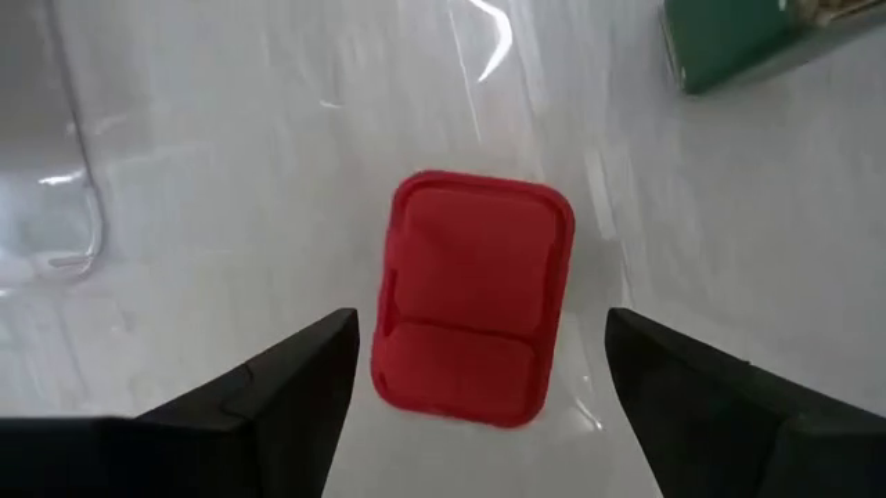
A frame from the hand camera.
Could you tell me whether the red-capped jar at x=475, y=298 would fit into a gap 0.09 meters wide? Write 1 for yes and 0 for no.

1

